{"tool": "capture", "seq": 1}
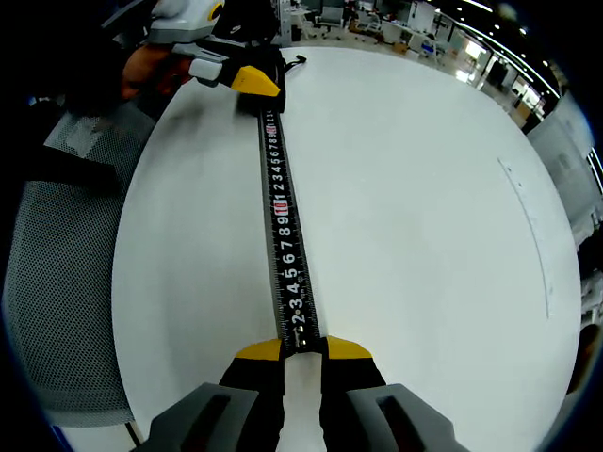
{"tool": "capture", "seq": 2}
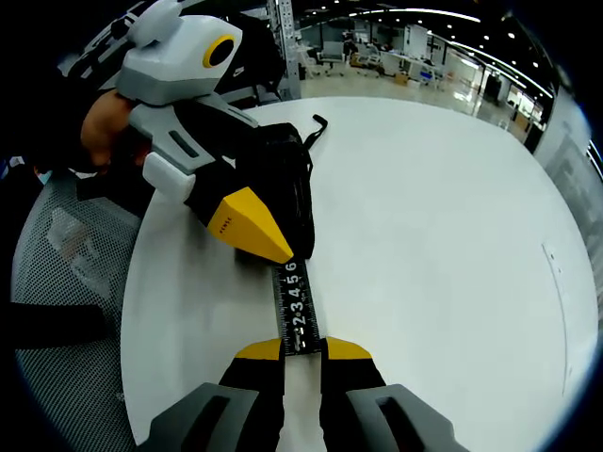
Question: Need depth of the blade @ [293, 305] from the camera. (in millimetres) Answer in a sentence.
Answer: From the lens, the blade @ [293, 305] is about 117 mm away.

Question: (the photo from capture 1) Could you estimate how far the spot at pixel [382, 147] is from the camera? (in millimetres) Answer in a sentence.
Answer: The depth of the spot at pixel [382, 147] is 173 mm.

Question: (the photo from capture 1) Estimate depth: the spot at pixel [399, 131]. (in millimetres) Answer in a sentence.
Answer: In camera coordinates, the spot at pixel [399, 131] has a depth of 183 mm.

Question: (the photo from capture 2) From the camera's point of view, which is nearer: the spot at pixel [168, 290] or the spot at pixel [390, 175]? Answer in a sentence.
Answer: Between the spot at pixel [168, 290] and the spot at pixel [390, 175], the lens is nearest to the spot at pixel [168, 290].

